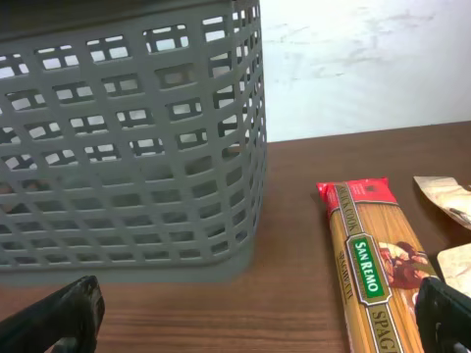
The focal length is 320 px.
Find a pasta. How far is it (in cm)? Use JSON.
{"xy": [384, 268], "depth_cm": 27.0}
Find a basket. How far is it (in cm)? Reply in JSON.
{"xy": [107, 108], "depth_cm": 21.2}
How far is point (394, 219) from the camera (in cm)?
33.0
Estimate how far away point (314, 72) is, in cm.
55.5
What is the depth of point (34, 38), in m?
0.188
